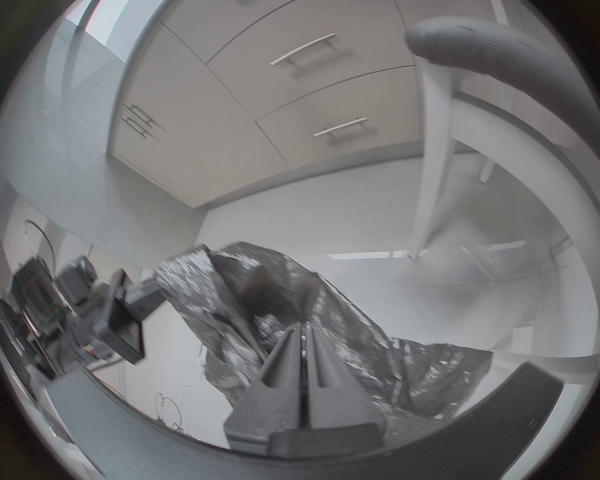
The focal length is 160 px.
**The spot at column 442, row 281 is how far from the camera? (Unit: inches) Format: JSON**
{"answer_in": 12.3}

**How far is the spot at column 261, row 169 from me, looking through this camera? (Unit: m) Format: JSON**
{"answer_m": 0.605}

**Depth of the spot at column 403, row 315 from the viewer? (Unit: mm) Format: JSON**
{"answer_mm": 330}

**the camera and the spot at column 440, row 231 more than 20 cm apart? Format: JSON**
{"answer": true}

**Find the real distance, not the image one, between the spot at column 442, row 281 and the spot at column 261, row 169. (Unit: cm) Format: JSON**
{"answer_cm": 69.6}

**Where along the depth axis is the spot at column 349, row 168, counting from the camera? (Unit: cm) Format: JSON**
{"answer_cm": 59.9}

